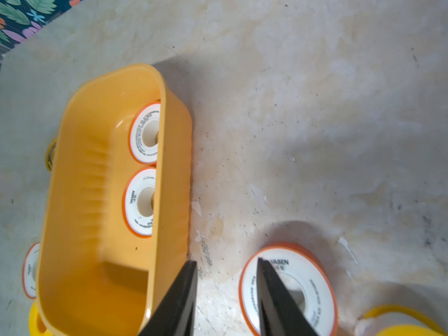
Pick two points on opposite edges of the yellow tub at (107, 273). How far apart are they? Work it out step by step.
Actual span ≈ 15.9 cm
Edges: (48, 194), (188, 209)
Apparent span = √((188 − 48)² + (209 − 194)²) = 141 px
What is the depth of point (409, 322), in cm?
12.2
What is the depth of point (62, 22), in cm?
43.5
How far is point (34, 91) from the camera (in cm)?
43.6
